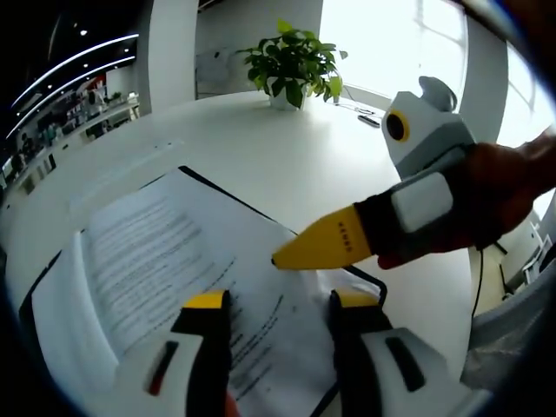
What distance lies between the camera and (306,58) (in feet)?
1.394

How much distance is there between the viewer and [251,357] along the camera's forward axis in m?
0.085

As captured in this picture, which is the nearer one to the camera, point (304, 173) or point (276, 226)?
point (276, 226)

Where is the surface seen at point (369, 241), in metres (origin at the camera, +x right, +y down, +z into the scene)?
(0.044, 0.016, 0.083)

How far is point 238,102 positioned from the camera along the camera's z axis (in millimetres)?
697

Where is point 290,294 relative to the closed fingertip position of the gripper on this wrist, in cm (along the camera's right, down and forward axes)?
(0.4, 0.3, 0.5)

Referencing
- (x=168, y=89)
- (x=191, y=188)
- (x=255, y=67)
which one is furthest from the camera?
(x=168, y=89)

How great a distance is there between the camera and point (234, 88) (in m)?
2.388

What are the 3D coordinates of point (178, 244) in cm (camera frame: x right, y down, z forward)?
(-9.3, 3.3, 14.7)

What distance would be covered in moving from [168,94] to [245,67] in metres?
1.190

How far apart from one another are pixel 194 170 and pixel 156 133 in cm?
30.0

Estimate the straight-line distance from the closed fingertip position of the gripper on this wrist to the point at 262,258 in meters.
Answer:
0.038

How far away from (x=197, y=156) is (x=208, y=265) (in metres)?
0.224

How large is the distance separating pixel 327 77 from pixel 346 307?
2.354ft

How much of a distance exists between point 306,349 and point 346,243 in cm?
7.4

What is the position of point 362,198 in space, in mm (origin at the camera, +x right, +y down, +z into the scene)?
(114, -14, 236)

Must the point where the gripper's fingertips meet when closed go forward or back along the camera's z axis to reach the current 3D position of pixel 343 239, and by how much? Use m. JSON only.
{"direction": "back", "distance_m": 0.029}

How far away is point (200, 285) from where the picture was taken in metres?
0.121

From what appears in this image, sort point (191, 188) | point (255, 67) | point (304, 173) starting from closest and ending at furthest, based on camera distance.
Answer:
1. point (191, 188)
2. point (304, 173)
3. point (255, 67)

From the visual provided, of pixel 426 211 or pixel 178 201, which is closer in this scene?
pixel 426 211

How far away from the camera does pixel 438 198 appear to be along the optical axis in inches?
2.54

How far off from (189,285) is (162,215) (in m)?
0.095

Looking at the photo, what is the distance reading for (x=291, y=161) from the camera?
0.296m

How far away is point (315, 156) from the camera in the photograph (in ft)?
1.038

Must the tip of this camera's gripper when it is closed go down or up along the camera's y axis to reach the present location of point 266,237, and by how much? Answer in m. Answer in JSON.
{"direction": "up", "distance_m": 0.033}

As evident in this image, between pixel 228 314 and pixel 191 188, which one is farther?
pixel 191 188

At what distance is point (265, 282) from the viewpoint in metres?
0.127
